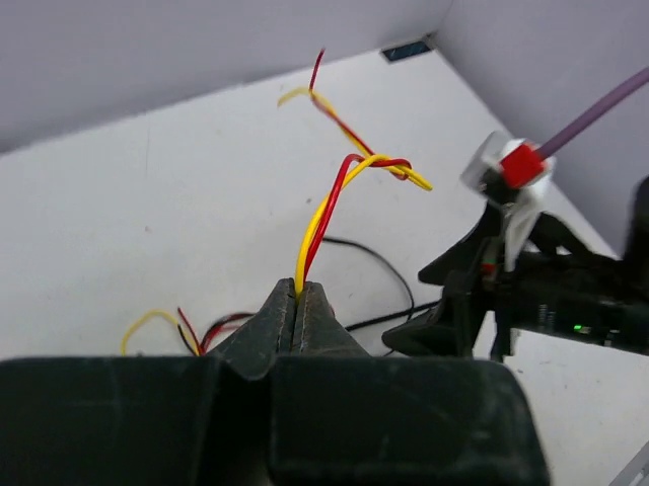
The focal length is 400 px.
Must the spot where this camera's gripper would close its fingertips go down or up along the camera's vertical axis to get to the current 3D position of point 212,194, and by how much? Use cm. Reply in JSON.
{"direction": "up", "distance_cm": 8.4}

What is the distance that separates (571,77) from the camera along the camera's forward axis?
23.61 inches

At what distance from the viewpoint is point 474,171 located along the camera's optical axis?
0.239 meters

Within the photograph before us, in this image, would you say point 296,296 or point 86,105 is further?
point 86,105

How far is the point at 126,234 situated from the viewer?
1.551ft

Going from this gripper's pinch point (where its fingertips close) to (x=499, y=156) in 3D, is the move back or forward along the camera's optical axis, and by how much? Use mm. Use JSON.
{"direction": "forward", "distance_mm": 81}

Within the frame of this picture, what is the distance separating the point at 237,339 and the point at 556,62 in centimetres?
71.4

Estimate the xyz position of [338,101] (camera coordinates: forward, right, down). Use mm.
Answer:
(629, 34, -230)

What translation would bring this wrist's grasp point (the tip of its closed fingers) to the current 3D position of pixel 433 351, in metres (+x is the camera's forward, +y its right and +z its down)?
(0.151, 0.094, 0.063)

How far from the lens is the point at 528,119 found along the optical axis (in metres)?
0.683

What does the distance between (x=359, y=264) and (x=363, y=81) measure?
0.332 meters

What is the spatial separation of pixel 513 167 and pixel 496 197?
2.3 centimetres

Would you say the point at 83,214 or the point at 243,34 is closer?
the point at 83,214

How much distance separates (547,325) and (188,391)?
0.914 ft

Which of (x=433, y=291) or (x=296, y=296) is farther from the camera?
(x=433, y=291)

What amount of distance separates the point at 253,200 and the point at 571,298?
38.2 cm

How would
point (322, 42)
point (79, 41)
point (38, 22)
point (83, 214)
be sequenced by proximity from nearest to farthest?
point (38, 22)
point (79, 41)
point (83, 214)
point (322, 42)

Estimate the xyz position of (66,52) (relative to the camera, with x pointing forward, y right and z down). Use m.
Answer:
(0.433, -0.275, -0.214)

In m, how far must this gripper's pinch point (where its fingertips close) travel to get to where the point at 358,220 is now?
0.404

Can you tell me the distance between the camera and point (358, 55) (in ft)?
2.254

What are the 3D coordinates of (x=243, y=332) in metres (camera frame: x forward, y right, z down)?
(0.097, -0.018, 0.021)

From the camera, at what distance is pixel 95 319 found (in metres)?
0.427

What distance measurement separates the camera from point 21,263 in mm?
435

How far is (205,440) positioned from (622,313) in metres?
0.271

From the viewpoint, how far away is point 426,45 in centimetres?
73.4

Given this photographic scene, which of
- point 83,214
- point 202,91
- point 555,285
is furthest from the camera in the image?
point 202,91

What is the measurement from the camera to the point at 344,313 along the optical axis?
0.485 meters
